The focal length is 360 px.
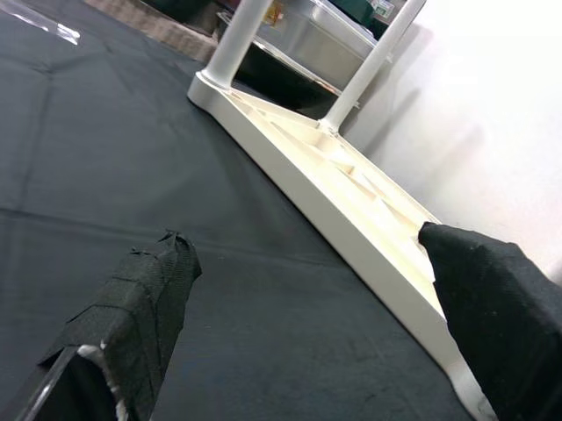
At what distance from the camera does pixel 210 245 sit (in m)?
0.257

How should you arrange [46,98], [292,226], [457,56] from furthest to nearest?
[457,56] → [292,226] → [46,98]

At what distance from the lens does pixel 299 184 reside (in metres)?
0.397

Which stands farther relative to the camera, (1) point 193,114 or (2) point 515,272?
(1) point 193,114

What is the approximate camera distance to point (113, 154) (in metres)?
0.279

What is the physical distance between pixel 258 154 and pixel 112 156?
0.190 m

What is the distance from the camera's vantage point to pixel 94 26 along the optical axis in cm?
51.2

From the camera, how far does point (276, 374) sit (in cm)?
19.6

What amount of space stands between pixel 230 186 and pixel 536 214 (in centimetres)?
54.7

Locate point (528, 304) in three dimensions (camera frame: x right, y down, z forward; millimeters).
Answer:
(46, 17, 67)

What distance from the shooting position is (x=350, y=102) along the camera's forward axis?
720 millimetres

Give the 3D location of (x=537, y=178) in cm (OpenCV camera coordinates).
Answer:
(44.0, -5.8, 61.6)

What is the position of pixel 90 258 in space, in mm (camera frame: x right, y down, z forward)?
(-102, 25, 188)

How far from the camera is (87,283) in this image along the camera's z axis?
17.5 cm

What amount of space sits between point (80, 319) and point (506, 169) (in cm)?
74.8

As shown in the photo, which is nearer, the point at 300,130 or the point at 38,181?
the point at 38,181

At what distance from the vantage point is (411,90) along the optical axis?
829 mm

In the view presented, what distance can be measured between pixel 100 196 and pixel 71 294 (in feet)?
0.276

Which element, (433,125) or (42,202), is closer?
(42,202)

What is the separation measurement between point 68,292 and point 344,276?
234mm

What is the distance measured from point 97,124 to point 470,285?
0.309 metres

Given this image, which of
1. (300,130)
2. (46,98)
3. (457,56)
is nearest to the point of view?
(46,98)

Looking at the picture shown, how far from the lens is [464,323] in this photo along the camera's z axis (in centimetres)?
8.3
